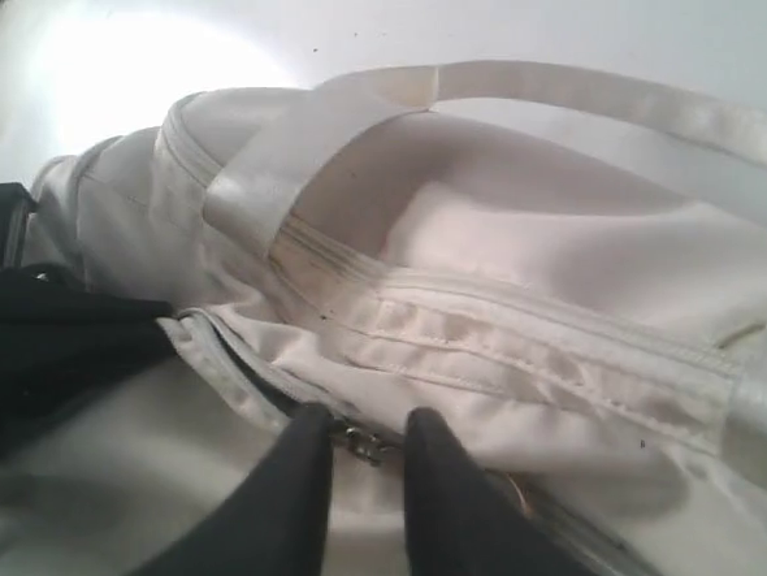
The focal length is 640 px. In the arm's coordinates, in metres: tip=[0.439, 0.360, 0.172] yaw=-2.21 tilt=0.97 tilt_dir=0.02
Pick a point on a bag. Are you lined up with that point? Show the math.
Bag: at (365, 252)
Spot straight below the gripper: (655, 494)
Error right in the picture ≈ -0.077 m
Error up in the picture ≈ 0.092 m
Picture right, in the arm's axes = (cos(yaw), sin(yaw)) = (cos(-2.21), sin(-2.21)) = (-0.597, -0.803)
Picture up, in the arm's axes = (-sin(yaw), cos(yaw)) = (0.803, -0.597)
Move = error right × picture right + error up × picture up = -0.077 × (-0.597, -0.803) + 0.092 × (0.803, -0.597) = (0.120, 0.007) m
New position = tip + move = (0.439, 0.360) + (0.120, 0.007) = (0.559, 0.367) m
Length of the move = √(0.120² + 0.007²) = 0.120 m
Lined up (within 0.02 m)? 0.120 ≥ 0.02, so no
